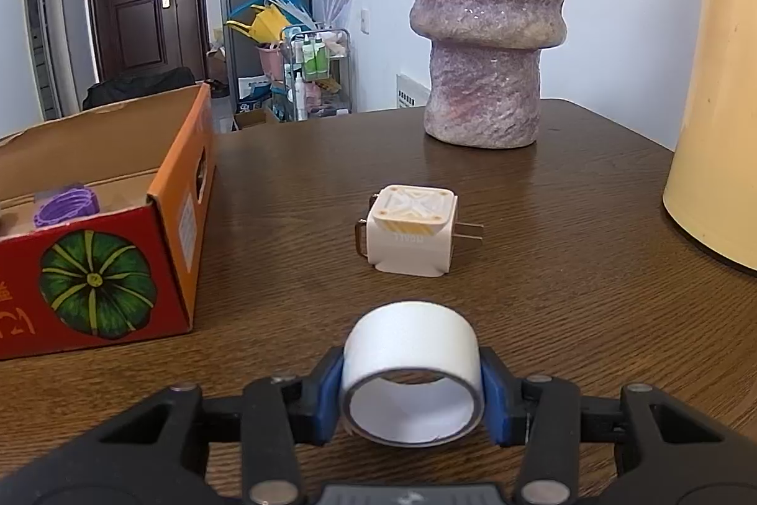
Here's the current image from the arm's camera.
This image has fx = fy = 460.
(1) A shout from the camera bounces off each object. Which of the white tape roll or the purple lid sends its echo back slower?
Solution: the purple lid
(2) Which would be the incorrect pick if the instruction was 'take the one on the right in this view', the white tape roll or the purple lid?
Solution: the purple lid
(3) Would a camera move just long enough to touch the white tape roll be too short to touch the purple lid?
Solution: yes
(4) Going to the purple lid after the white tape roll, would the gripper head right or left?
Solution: left
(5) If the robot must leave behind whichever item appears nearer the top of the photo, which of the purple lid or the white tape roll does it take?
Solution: the white tape roll
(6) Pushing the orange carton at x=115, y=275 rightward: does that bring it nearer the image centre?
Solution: yes
